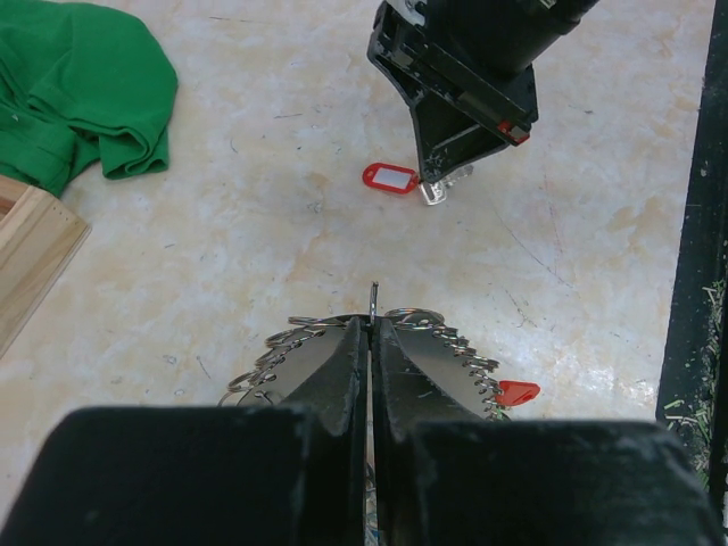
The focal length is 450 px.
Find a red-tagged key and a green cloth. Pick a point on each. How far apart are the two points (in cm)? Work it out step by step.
Red-tagged key: at (385, 176), depth ≈ 35.8 cm
Green cloth: at (89, 80), depth ≈ 38.8 cm
Gap across the image ≈ 27.6 cm
Depth gap = 38.8 - 35.8 = 3.0 cm
Total distance = √(gap across the image² + depth gap²) = √(27.6² + 3.0²) = 27.8 cm
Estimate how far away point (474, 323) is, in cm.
30.5
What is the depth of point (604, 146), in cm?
36.1
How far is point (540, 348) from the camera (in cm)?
29.6
